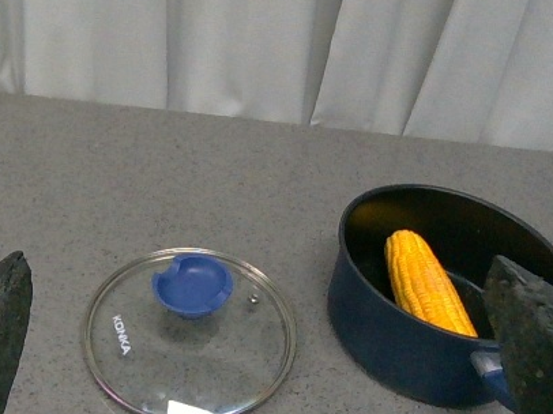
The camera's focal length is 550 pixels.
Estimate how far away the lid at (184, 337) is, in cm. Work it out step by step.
Physical size ≈ 16.7 cm
Endpoints: (83, 337), (294, 337)
Size in pixels = 294 - 83 = 211 px
Distance = focal length * physical size / size in pixels = 550 * 16.7 / 211 = 43.5 cm
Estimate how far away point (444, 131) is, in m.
0.723
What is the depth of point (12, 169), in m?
0.617
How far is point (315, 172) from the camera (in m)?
0.644
